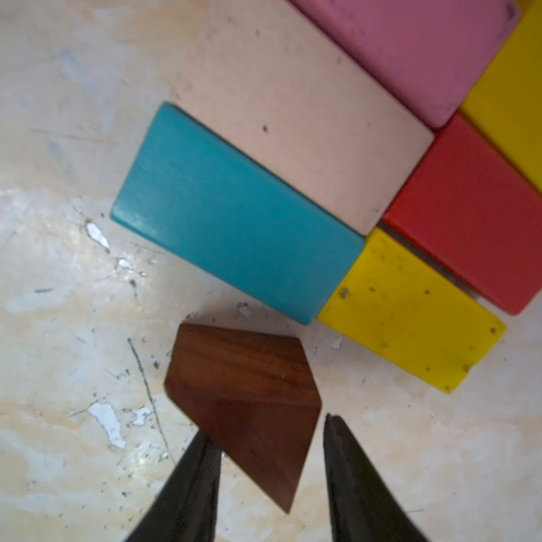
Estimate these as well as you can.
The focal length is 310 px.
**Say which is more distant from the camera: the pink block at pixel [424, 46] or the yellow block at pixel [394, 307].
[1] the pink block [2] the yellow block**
[2] the yellow block

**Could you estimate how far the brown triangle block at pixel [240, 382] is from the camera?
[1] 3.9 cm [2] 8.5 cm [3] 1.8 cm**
[2] 8.5 cm

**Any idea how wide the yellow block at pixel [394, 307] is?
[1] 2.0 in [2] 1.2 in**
[2] 1.2 in

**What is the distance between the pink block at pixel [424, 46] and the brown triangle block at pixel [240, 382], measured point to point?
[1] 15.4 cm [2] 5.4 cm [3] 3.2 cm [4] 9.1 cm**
[4] 9.1 cm

